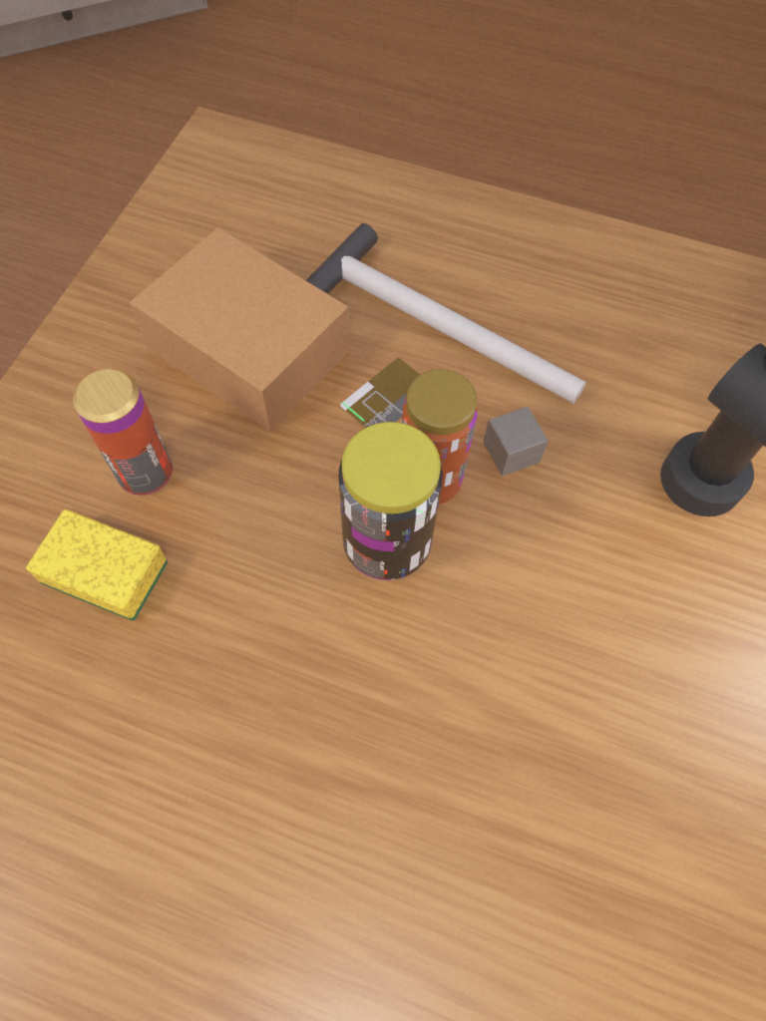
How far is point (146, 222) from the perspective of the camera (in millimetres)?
909

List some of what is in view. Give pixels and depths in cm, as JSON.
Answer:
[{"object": "can", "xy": [124, 430], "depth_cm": 65.1}, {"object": "hammer", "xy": [437, 314], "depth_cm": 82.5}]

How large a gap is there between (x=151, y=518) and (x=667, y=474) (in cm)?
48.8

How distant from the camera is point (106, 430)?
2.112ft

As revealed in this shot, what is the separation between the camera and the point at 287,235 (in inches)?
35.59

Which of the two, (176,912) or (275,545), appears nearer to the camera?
(176,912)

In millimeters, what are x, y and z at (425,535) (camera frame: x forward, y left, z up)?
(657, -35, -21)

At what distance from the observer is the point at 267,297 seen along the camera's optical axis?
772 millimetres

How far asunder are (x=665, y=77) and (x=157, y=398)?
1927 millimetres

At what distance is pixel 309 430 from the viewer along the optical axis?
2.580 ft

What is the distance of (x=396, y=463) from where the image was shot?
60.2 centimetres

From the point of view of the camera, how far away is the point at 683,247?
90.6 cm

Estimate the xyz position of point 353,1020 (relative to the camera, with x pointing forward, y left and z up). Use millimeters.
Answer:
(563, 21, -364)

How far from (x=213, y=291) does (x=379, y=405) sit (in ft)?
0.645

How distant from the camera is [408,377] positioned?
0.816 m

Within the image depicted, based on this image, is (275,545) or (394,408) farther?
(394,408)

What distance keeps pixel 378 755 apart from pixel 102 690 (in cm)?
23.9
